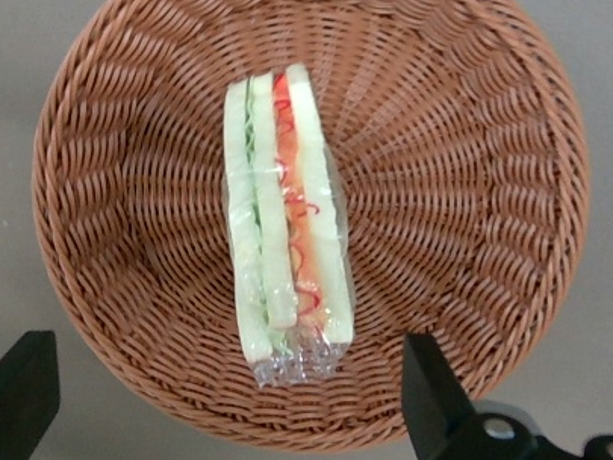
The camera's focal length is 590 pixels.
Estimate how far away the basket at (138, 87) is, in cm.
31.2
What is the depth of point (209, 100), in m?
0.340
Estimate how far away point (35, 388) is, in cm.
13.4
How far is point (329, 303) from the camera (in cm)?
24.7
